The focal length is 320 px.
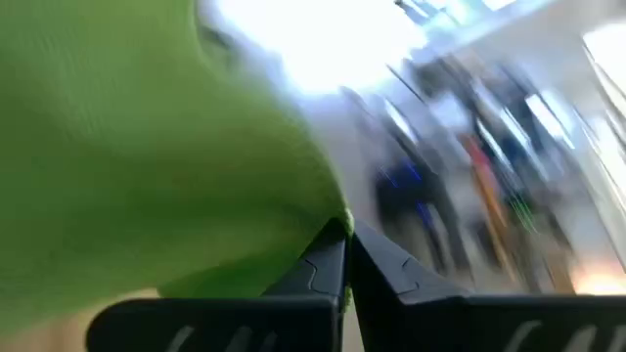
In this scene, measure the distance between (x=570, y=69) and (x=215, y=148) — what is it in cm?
341.2

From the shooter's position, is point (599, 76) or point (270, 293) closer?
point (270, 293)

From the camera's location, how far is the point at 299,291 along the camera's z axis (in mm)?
60

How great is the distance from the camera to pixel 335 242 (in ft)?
0.274

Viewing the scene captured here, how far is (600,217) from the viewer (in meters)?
2.311

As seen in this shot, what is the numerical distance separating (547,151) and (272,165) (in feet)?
9.627

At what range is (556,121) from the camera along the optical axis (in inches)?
97.19

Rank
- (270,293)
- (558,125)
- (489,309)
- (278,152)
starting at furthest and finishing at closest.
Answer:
(558,125) > (278,152) > (270,293) > (489,309)

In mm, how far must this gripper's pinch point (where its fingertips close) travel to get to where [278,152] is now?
42

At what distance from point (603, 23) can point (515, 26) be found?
2.160 ft

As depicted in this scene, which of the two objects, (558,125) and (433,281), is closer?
(433,281)

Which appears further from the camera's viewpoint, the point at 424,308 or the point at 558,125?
the point at 558,125

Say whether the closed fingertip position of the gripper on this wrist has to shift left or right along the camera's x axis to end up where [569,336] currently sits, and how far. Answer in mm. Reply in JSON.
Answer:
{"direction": "right", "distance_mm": 18}

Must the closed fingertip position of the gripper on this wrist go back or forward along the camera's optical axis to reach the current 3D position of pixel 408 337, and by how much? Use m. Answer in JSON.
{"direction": "back", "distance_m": 0.055}

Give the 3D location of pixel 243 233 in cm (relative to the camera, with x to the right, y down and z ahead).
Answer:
(-3.2, 2.4, 13.4)

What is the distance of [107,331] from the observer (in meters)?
0.035

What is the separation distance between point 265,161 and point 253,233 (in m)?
0.031

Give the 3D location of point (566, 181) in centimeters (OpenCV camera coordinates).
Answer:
(189.5, 3.0, 238.6)

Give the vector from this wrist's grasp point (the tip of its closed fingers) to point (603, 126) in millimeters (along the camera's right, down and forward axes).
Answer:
(2301, -429, 2424)

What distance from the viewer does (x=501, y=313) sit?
35mm

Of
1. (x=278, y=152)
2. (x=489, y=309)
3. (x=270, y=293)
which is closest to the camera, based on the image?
(x=489, y=309)

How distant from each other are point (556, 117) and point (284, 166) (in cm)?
306.7

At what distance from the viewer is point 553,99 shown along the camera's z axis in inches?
100.82

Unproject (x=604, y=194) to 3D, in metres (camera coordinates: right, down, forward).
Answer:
(2.144, 0.125, 2.341)

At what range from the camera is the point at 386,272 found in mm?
67

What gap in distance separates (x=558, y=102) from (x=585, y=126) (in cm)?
29.7

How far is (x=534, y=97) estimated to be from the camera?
252.2 centimetres
